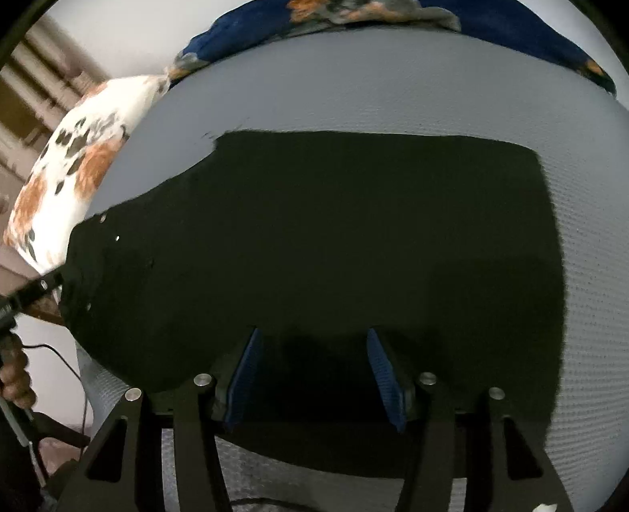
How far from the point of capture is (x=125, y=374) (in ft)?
0.478

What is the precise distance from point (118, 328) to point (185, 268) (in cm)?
10.4

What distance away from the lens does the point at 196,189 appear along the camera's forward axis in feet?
0.687

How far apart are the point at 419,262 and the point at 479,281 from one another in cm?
3.7

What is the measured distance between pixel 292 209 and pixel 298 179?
0.085 feet

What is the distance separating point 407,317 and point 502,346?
0.058m

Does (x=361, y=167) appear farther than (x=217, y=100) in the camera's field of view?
No

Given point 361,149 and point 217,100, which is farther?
point 217,100

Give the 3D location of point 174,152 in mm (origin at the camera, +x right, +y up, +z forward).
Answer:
(-189, 142, 275)

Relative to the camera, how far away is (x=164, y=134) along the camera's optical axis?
1.060 feet

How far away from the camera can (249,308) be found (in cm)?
14.6

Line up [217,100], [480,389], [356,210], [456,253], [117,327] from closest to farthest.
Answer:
[480,389]
[456,253]
[356,210]
[117,327]
[217,100]

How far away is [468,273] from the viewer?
11.7 centimetres

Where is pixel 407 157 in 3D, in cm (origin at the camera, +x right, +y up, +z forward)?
(6.5, 7.0, 15.6)

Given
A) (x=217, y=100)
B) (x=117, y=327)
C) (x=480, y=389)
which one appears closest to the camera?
(x=480, y=389)

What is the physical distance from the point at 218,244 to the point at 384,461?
0.591 feet

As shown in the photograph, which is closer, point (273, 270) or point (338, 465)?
point (338, 465)

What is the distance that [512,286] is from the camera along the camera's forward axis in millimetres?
105

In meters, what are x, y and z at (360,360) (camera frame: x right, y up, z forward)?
(0.024, -0.053, 0.118)

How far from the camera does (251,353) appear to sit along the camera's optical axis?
9.7 centimetres

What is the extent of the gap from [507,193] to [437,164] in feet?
0.177

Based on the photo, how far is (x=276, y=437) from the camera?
114mm

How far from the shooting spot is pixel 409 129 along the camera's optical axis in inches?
6.68
